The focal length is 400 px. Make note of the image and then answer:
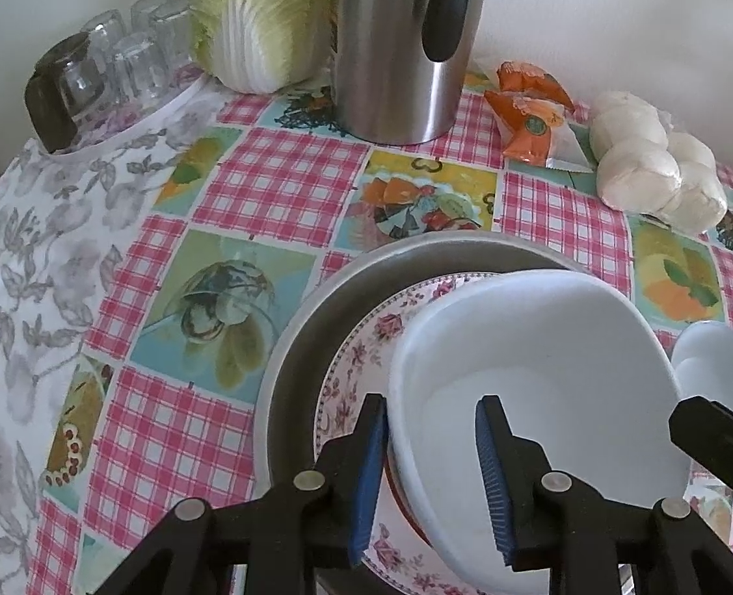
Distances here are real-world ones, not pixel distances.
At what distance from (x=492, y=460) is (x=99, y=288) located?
0.32 metres

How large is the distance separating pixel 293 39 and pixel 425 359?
0.33 meters

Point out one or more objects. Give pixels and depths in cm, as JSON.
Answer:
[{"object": "grey metal pan", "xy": [316, 336], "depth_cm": 19.8}, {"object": "steel thermos jug", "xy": [408, 12], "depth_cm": 24.0}, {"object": "white oval bowl", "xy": [538, 394], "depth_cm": 16.1}, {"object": "floral plate", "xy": [367, 364], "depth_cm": 20.7}]

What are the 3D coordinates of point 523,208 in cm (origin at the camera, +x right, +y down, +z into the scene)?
(13.0, -7.6, 31.2)

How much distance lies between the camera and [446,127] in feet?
1.16

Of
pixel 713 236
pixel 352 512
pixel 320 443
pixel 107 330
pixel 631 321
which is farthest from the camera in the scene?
pixel 713 236

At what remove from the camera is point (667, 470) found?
0.347ft

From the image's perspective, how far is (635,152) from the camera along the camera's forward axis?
266 millimetres

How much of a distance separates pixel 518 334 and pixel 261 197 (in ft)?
0.79

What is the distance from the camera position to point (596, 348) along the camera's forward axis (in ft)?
0.47

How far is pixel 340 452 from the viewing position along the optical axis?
94 mm

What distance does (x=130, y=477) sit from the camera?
216mm

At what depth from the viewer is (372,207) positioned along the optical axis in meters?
0.31

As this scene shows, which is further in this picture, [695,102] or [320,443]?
[695,102]

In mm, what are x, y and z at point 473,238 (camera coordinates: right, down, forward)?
(63, -35, 227)

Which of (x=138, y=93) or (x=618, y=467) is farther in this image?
(x=138, y=93)

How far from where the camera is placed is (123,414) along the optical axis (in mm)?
235

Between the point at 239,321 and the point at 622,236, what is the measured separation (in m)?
0.32
